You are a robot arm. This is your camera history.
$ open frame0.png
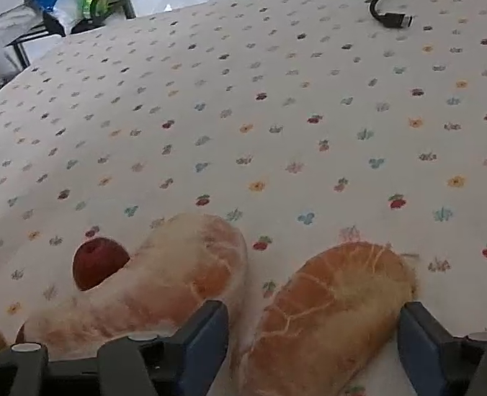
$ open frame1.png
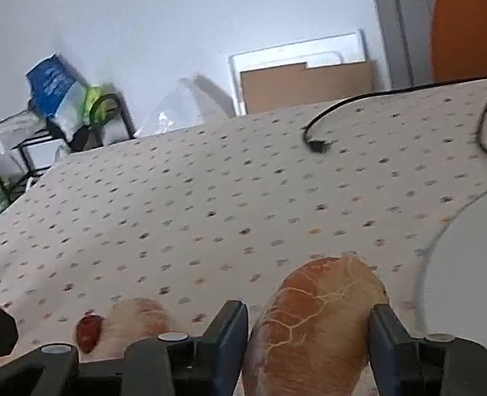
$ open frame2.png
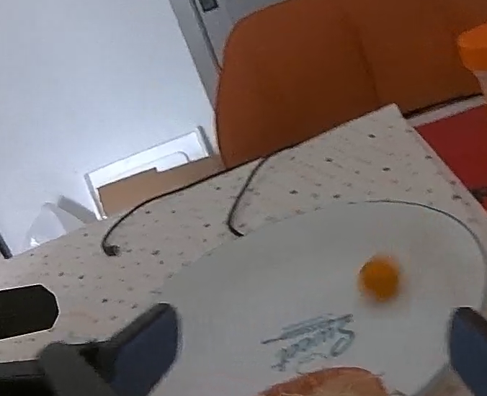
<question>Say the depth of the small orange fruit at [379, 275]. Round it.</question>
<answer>In this image, the depth of the small orange fruit at [379, 275] is roughly 30 cm.</answer>
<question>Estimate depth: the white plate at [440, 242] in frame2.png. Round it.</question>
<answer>The camera depth at the white plate at [440, 242] in frame2.png is 29 cm.</answer>
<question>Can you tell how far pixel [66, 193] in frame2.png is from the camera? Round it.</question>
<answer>From where the picture was taken, pixel [66, 193] in frame2.png is about 194 cm away.</answer>
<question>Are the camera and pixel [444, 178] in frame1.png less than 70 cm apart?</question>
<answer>yep</answer>
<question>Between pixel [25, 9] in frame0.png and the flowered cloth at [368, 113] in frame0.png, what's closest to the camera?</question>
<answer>Depth-wise, of pixel [25, 9] in frame0.png and the flowered cloth at [368, 113] in frame0.png, the nearer is the flowered cloth at [368, 113] in frame0.png.</answer>
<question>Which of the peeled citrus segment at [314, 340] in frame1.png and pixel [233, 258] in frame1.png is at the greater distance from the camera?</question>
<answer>When the peeled citrus segment at [314, 340] in frame1.png and pixel [233, 258] in frame1.png are compared by camera distance, the farther is pixel [233, 258] in frame1.png.</answer>
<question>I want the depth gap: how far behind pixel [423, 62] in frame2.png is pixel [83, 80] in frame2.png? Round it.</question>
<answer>The distance from the camera to pixel [83, 80] in frame2.png minus the distance to pixel [423, 62] in frame2.png comes out to 105 cm.</answer>
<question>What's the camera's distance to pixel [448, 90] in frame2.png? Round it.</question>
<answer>Pixel [448, 90] in frame2.png sits 73 cm from the camera.</answer>
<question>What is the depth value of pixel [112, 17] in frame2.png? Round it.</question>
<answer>The depth of pixel [112, 17] in frame2.png is 171 cm.</answer>
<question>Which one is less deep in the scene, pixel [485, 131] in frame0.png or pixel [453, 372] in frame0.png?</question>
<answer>Pixel [485, 131] in frame0.png and pixel [453, 372] in frame0.png differ in depth, and the closer of them is pixel [453, 372] in frame0.png.</answer>
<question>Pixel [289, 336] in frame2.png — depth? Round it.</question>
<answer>The estimated depth of pixel [289, 336] in frame2.png from the camera is 31 cm.</answer>
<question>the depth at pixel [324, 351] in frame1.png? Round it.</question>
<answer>The distance from the camera to pixel [324, 351] in frame1.png is 12 cm.</answer>
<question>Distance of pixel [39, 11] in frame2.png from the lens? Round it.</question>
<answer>The camera depth at pixel [39, 11] in frame2.png is 171 cm.</answer>
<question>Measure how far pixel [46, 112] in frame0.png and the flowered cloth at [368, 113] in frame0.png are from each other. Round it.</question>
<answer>Pixel [46, 112] in frame0.png and the flowered cloth at [368, 113] in frame0.png are 25 cm apart.</answer>
